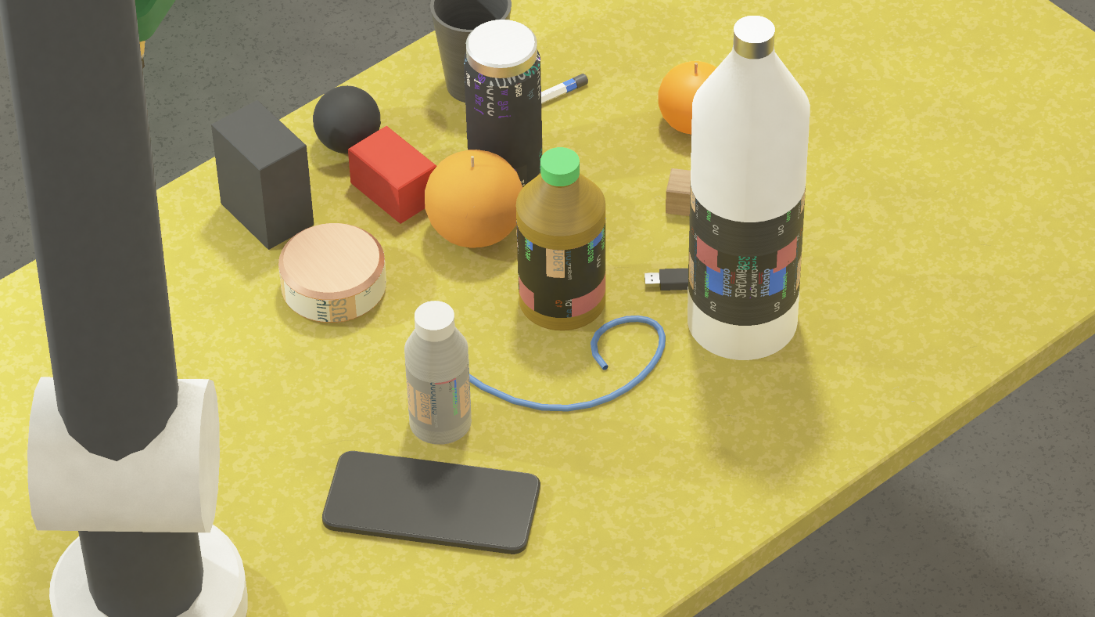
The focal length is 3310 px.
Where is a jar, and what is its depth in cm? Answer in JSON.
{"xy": [504, 95], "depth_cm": 265.9}
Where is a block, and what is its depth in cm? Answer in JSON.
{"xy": [390, 173], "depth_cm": 270.1}
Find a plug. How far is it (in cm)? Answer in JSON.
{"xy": [668, 279], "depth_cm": 266.0}
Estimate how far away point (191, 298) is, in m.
2.666
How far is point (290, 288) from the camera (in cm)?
263.1
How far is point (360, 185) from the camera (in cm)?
274.0
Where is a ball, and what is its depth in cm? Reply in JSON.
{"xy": [345, 117], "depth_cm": 273.6}
